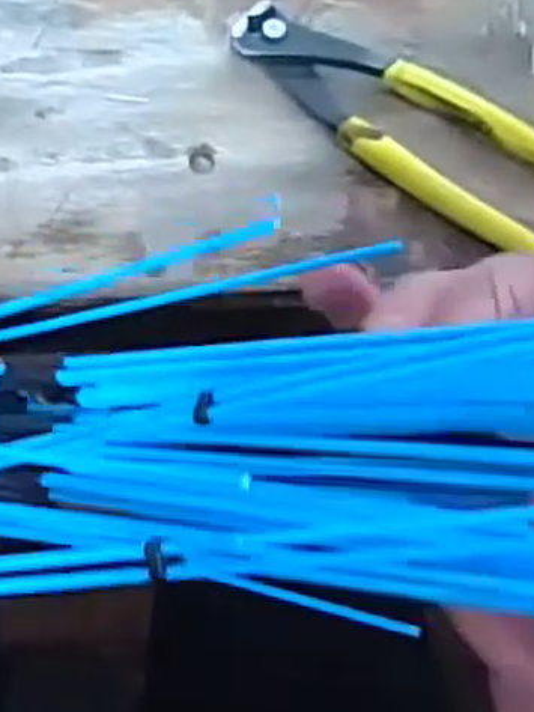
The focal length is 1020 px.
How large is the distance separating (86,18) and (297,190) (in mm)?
122

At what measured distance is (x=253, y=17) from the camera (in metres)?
0.414

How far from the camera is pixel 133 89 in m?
0.409

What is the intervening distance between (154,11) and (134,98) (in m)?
0.046

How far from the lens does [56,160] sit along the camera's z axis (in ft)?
1.283

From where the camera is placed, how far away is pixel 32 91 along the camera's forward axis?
0.404 meters

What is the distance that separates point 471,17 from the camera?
437 mm

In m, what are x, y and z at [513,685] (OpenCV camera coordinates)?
(0.061, 0.083, 0.279)

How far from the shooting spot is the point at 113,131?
40.0 centimetres

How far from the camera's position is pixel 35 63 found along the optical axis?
410 mm

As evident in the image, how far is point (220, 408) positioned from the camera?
210 millimetres

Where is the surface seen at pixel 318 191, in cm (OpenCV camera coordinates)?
(1.9, -6.4, 39.6)

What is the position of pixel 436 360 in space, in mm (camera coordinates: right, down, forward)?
(29, 0, 186)

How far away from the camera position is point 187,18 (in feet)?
1.387
